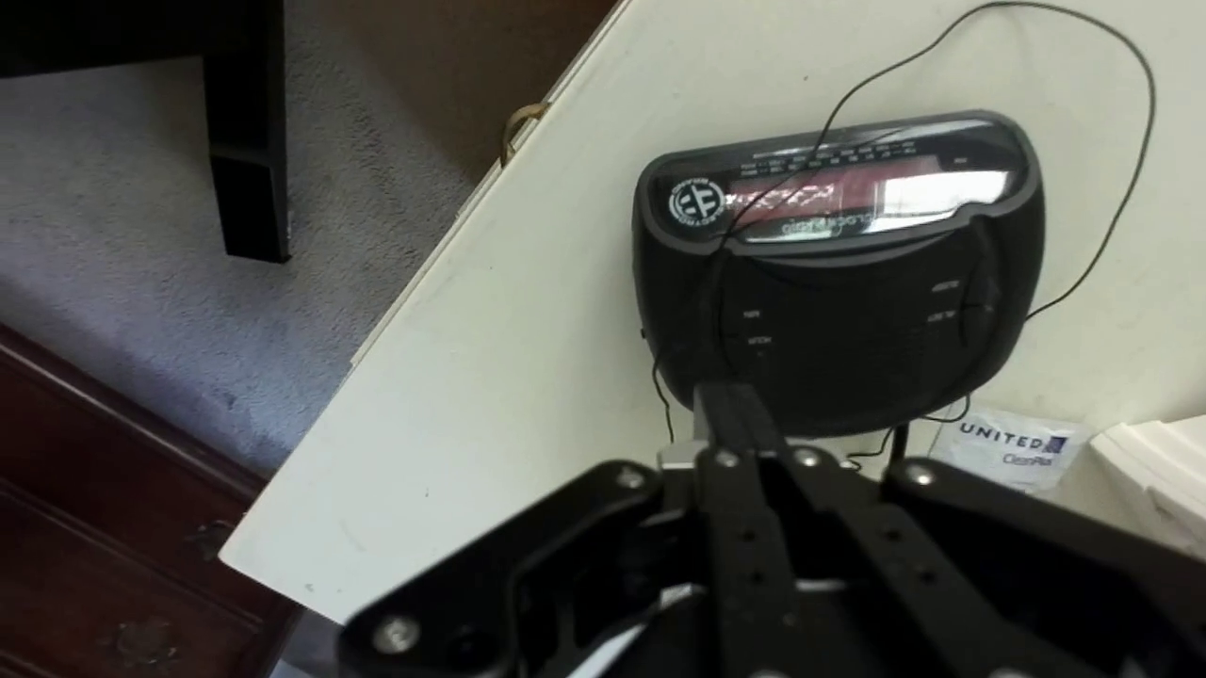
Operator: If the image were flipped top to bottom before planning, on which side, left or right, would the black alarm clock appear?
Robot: Right
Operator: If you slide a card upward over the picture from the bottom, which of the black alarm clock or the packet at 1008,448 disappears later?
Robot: The black alarm clock
